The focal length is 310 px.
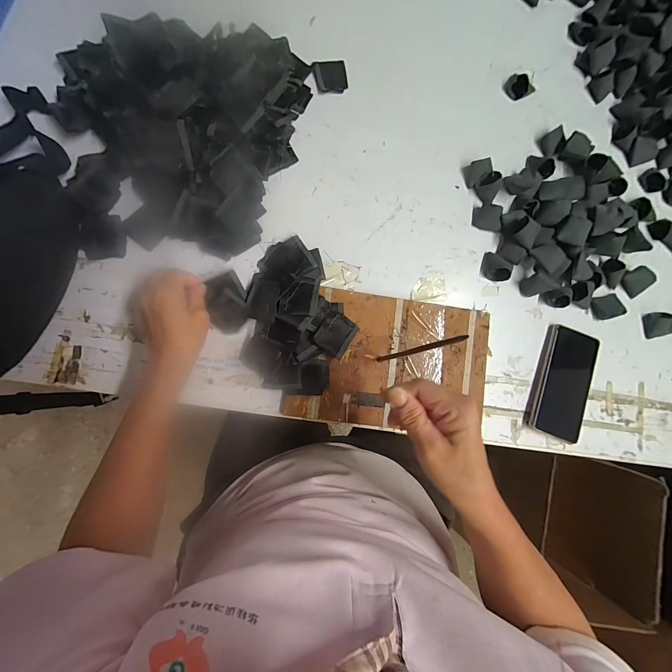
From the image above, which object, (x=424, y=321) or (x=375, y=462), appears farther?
(x=424, y=321)

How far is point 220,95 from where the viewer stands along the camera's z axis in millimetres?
378

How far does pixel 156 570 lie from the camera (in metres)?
0.245

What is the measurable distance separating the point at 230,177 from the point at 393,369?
1.079ft

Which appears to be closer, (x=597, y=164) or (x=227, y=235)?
(x=227, y=235)

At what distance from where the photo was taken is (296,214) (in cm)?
44.1

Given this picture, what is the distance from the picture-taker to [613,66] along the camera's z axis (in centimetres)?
50.5

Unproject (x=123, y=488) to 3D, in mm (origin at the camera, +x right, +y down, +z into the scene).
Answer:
(-199, 143, 287)

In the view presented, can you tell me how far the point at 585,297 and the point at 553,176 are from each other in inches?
8.14

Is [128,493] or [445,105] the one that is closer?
[128,493]

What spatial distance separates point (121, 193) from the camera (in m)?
0.405

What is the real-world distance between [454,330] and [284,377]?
0.816 ft

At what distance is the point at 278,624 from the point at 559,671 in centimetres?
16.9

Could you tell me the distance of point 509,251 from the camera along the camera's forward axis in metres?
0.458

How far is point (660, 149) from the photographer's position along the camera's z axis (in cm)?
51.4

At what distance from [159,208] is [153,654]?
0.435m

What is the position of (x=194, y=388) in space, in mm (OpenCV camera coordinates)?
(-185, 69, 400)

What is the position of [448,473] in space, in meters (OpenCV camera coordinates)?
(0.084, 0.103, 0.229)

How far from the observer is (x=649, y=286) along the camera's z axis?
479 mm

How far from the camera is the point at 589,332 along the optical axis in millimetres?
468

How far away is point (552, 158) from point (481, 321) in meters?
0.300

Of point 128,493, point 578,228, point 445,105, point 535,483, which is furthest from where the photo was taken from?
point 535,483

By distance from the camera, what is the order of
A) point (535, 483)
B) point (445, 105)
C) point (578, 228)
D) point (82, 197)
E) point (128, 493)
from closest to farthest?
1. point (128, 493)
2. point (82, 197)
3. point (578, 228)
4. point (445, 105)
5. point (535, 483)
